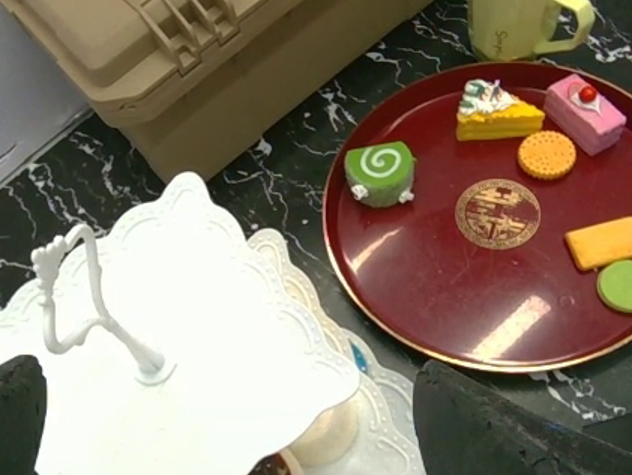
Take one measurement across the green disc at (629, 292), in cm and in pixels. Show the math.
Physical span ≈ 4.3 cm
Edge pixels: (629, 260), (629, 313)
Apparent span = 313 − 260 = 53 px
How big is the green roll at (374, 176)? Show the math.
Physical span ≈ 5.7 cm
Edge pixels: (347, 180), (413, 171)
Apparent span = √((413 − 347)² + (180 − 171)²) = 67 px
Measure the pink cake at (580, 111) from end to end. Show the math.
Physical span ≈ 7.3 cm
Edge pixels: (552, 85), (615, 143)
Apparent span = √((615 − 552)² + (143 − 85)²) = 86 px
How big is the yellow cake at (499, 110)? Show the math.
Physical span ≈ 7.0 cm
Edge pixels: (458, 110), (541, 110)
Apparent span = 541 − 458 = 83 px
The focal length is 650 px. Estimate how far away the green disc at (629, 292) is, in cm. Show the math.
Depth = focal length × physical span / apparent span = 650 × 4.3 / 53 = 52.7 cm
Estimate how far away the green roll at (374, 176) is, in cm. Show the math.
Depth = focal length × physical span / apparent span = 650 × 5.7 / 67 = 55.3 cm
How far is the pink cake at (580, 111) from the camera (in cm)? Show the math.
Depth = focal length × physical span / apparent span = 650 × 7.3 / 86 = 55.2 cm
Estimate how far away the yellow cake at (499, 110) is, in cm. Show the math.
Depth = focal length × physical span / apparent span = 650 × 7.0 / 83 = 54.8 cm
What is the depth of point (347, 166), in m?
0.588
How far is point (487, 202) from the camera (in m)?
0.574
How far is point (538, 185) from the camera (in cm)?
56.9
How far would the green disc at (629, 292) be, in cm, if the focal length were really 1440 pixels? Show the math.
Depth = focal length × physical span / apparent span = 1440 × 4.3 / 53 = 116.8 cm
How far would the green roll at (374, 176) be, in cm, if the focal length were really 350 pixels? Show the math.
Depth = focal length × physical span / apparent span = 350 × 5.7 / 67 = 29.8 cm
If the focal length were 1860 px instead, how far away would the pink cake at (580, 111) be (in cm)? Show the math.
Depth = focal length × physical span / apparent span = 1860 × 7.3 / 86 = 157.9 cm
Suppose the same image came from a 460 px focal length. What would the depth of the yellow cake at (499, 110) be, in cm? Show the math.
Depth = focal length × physical span / apparent span = 460 × 7.0 / 83 = 38.8 cm
